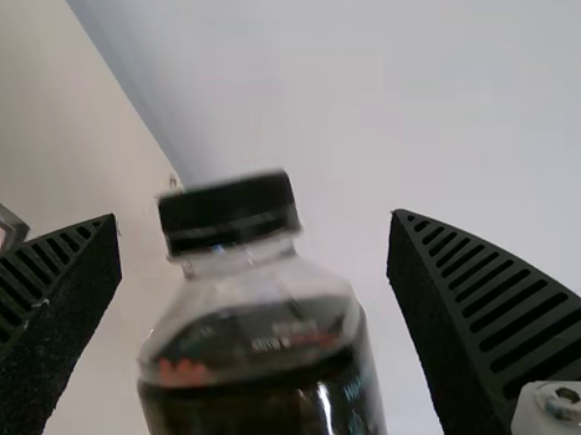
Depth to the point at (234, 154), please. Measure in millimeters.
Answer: The point at (234, 154) sits about 676mm away.
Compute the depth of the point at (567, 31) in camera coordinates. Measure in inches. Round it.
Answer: 19in.
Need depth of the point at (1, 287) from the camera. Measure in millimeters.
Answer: Its depth is about 94mm.
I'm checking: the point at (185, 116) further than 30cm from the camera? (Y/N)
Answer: Y
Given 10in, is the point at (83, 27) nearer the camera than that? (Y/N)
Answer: N
